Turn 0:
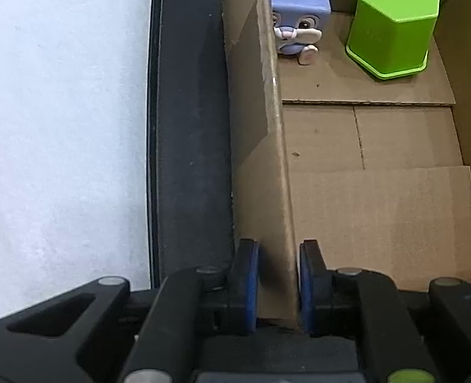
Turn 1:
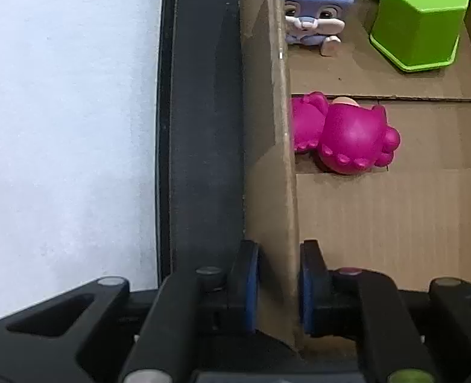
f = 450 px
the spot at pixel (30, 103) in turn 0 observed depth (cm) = 24.0
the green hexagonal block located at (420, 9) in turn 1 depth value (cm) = 19.6
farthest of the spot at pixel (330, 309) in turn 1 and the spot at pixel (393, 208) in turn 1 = spot at pixel (393, 208) in turn 1
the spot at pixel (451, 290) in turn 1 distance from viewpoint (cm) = 8.8
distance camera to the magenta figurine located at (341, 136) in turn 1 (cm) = 20.6
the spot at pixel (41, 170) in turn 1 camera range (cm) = 22.9
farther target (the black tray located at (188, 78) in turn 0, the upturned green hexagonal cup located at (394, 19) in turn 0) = black tray
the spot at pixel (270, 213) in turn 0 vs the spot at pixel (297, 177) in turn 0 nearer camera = spot at pixel (270, 213) in turn 0
